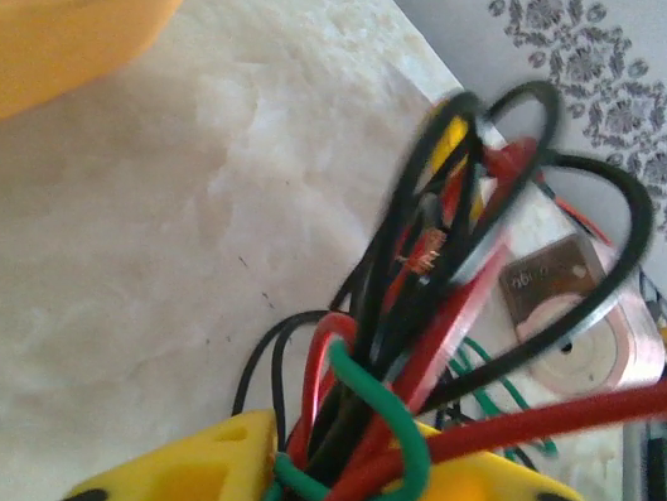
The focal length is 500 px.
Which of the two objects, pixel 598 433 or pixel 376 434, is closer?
pixel 376 434

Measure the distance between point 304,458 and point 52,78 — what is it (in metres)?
0.133

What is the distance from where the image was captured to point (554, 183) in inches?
19.86

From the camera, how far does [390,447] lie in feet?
0.218

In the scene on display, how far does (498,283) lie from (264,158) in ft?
0.558

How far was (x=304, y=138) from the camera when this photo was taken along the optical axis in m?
0.251

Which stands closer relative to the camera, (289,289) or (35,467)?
(35,467)

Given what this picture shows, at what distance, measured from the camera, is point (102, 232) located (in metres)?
0.158

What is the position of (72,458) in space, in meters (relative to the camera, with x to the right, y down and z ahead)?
(-0.067, 0.054, 0.123)

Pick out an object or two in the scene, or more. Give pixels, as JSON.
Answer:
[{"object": "cables", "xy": [425, 294]}]

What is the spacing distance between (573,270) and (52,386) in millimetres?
258

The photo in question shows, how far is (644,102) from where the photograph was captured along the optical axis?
0.443m

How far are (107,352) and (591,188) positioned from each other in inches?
19.05

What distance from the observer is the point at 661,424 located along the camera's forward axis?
36.6 cm

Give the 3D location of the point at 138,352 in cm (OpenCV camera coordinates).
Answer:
(-5.9, 3.1, 14.7)

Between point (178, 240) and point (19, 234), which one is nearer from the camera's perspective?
point (19, 234)

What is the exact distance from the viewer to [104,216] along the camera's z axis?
161mm

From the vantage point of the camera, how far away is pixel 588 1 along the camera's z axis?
42.5cm
